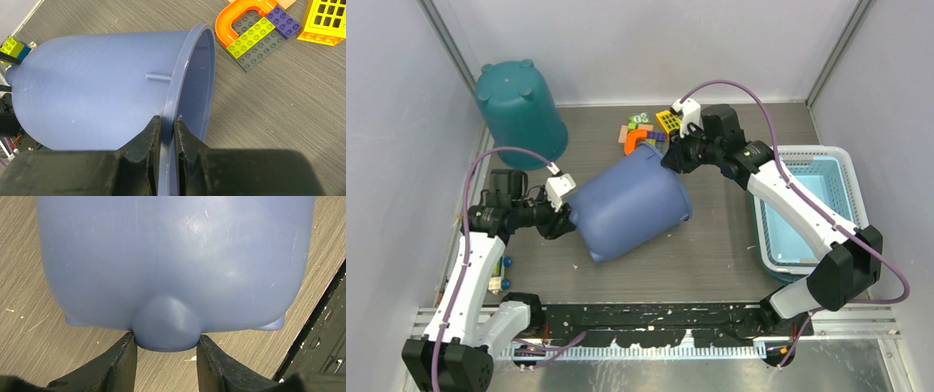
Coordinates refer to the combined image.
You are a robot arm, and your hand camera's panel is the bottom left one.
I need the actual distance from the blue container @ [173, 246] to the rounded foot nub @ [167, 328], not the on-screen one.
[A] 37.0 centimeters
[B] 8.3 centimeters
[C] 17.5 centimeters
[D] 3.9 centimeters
D
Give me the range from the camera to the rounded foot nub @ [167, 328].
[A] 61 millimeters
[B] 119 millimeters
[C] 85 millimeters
B
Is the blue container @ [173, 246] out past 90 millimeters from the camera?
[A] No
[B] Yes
B
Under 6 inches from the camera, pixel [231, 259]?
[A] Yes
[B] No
A
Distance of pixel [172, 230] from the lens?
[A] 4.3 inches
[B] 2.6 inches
A
